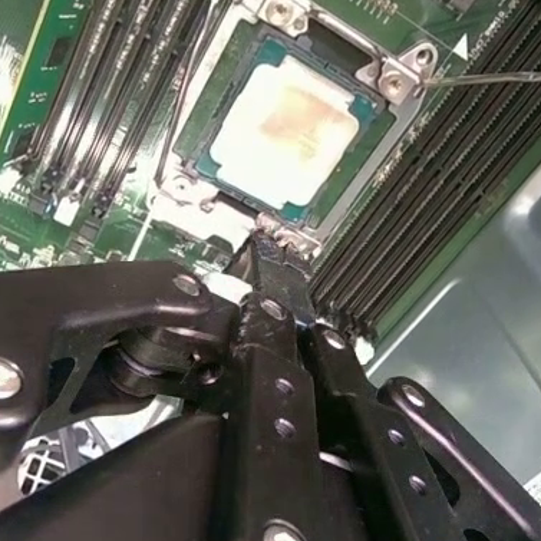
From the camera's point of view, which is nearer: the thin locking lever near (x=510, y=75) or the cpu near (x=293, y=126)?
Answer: The thin locking lever
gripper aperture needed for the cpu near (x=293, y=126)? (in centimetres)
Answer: 4.4 cm
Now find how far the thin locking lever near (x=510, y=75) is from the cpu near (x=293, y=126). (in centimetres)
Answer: 7.1 cm
